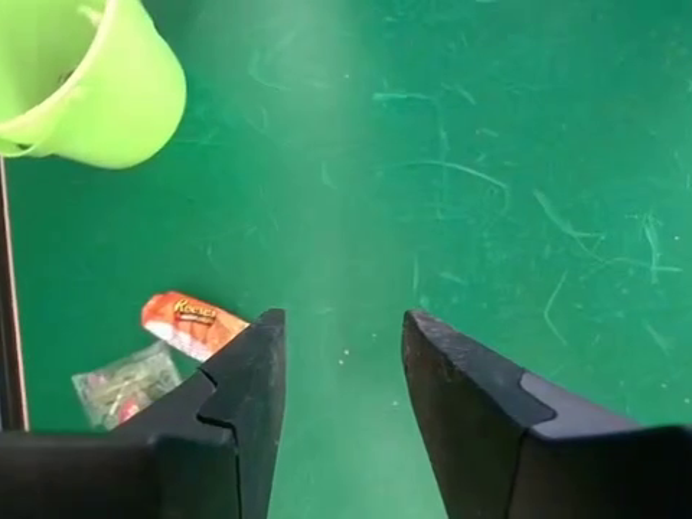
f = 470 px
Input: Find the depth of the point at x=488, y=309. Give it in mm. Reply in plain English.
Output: Looks like 296 mm.
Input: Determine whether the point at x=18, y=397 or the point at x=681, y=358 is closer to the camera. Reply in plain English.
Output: The point at x=681, y=358 is nearer the lens.
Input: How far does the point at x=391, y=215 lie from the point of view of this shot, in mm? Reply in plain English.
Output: About 314 mm.
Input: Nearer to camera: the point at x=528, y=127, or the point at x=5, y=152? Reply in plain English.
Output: The point at x=5, y=152 sits closer.
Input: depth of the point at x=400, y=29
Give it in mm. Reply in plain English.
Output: It's roughly 331 mm from the lens.
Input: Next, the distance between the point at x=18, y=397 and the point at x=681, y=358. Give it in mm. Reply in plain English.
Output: 445 mm
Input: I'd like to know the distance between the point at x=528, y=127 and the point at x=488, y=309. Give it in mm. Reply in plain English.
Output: approx 119 mm
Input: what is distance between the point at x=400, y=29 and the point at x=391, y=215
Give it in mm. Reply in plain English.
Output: Straight line: 134 mm.
